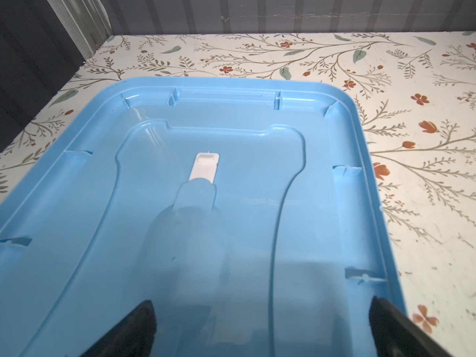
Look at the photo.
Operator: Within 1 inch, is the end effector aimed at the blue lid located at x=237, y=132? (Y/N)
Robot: N.
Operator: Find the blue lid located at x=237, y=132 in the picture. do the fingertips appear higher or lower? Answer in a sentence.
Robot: In the picture, the fingertips appear lower than the blue lid located at x=237, y=132.
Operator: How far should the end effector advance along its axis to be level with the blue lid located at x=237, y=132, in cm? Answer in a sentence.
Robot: The gripper's remaining advance to be level with the blue lid located at x=237, y=132 is 13.3 centimeters.
